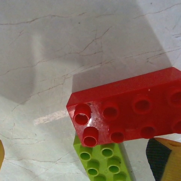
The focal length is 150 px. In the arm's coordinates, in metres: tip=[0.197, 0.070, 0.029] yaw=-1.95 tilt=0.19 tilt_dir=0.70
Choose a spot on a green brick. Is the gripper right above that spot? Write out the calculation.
Green brick: at (104, 162)
Going straight down, the gripper lands at: (76, 142)
Error right in the image ≈ 0.021 m
Error up in the image ≈ -0.025 m
Image right, in the arm's axes = (cos(yaw), sin(yaw)) = (cos(-1.95), sin(-1.95)) = (-0.370, -0.929)
Image up, in the arm's axes = (-sin(yaw), cos(yaw)) = (0.929, -0.370)
Move = error right × image right + error up × image up = 0.021 × (-0.370, -0.929) + (-0.025) × (0.929, -0.370) = (-0.031, -0.010) m
New position = tip + move = (0.197, 0.070) + (-0.031, -0.010) = (0.166, 0.060) m
Length of the move = √((-0.031)² + (-0.010)²) = 0.033 m
Lined up (within 0.02 m)? 0.033 ≥ 0.02, so no
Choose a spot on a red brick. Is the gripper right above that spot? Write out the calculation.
Red brick: at (131, 113)
Going straight down, the gripper lands at: (76, 142)
Error right in the image ≈ 0.030 m
Error up in the image ≈ 0.026 m
Image right, in the arm's axes = (cos(yaw), sin(yaw)) = (cos(-1.95), sin(-1.95)) = (-0.370, -0.929)
Image up, in the arm's axes = (-sin(yaw), cos(yaw)) = (0.929, -0.370)
Move = error right × image right + error up × image up = 0.030 × (-0.370, -0.929) + 0.026 × (0.929, -0.370) = (0.013, -0.037) m
New position = tip + move = (0.197, 0.070) + (0.013, -0.037) = (0.210, 0.033) m
Length of the move = √(0.013² + (-0.037)²) = 0.039 m
Lined up (within 0.02 m)? 0.039 ≥ 0.02, so no
